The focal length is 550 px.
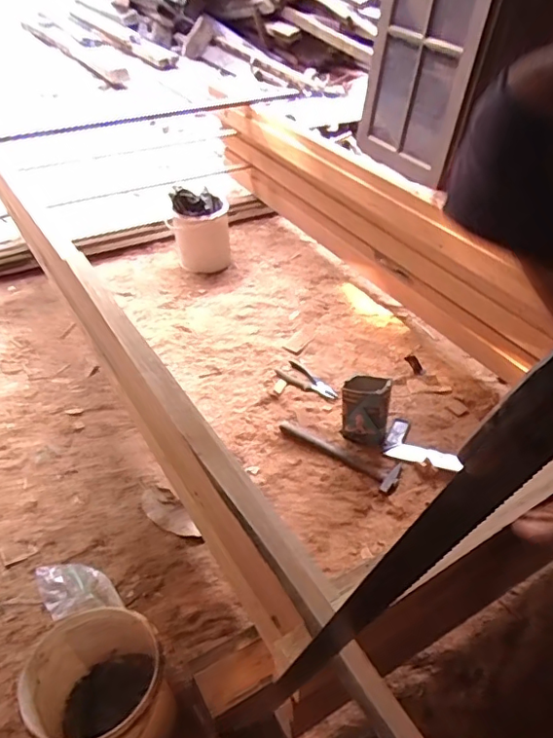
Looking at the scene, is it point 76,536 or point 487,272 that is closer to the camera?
point 76,536

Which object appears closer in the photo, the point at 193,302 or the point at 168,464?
the point at 168,464

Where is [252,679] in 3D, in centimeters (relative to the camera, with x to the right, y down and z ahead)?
(-3.6, 48.6, 81.7)

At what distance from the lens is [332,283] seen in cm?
178.9

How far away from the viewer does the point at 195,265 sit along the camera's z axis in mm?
1797

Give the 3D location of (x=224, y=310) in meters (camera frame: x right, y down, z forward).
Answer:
(-0.147, -0.168, 1.672)

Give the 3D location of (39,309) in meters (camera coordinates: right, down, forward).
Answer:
(-0.666, -0.161, 1.650)

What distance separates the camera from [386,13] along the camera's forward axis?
2316mm

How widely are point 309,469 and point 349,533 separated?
184mm

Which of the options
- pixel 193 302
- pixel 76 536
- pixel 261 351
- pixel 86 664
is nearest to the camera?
pixel 86 664

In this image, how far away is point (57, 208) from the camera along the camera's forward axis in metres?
1.776

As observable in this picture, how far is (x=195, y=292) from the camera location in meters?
1.738

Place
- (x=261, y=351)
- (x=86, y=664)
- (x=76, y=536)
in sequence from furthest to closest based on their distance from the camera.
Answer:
(x=261, y=351) → (x=76, y=536) → (x=86, y=664)

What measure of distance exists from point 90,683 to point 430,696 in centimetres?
54.9

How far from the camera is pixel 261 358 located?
1489mm

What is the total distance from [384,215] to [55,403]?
97.9cm

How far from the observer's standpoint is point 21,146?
1.595 metres

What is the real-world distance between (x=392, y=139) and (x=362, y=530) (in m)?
2.068

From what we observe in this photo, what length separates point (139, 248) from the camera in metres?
1.918

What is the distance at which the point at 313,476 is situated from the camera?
3.901 feet

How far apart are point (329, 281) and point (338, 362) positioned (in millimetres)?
416

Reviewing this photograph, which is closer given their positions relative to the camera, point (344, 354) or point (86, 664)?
point (86, 664)

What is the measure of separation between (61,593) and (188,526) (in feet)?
0.808
